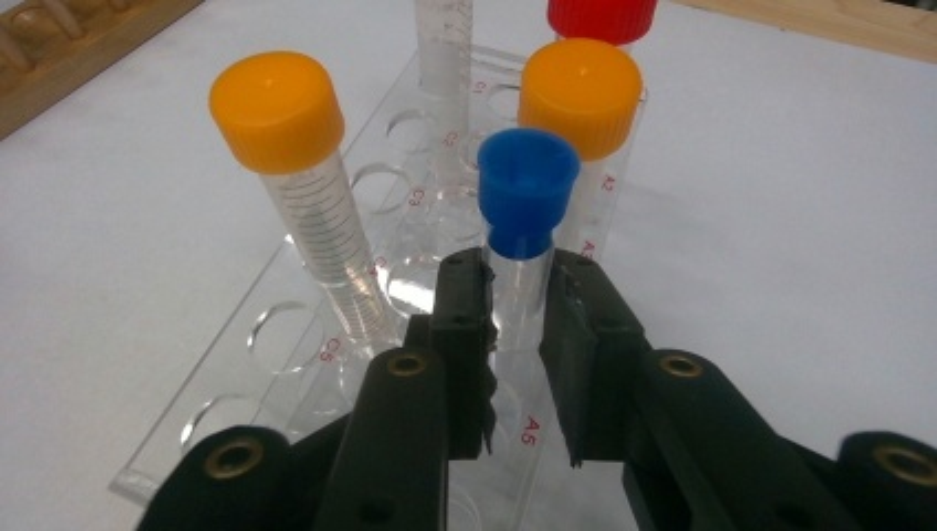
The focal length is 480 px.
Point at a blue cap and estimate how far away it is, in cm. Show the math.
Pixel: (529, 160)
Edges: (480, 193), (569, 193)
Span in the image = 569 - 480 = 89 px
Real span ~ 1.2 cm
Distance = focal length * real span / span in the image = 480 * 1.2 / 89 = 6.5 cm
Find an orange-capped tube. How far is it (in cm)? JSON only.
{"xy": [270, 98], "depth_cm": 7.9}
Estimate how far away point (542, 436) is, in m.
0.083
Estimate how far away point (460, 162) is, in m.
0.144
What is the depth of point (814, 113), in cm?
24.8
